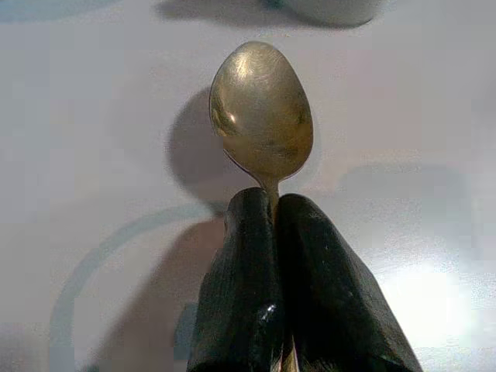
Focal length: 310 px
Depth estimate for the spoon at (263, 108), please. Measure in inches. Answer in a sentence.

The estimated depth of the spoon at (263, 108) from the camera is 4.7 inches.

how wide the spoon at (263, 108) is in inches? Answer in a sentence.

A grasp on the spoon at (263, 108) requires a jaw opening of about 1.5 inches.

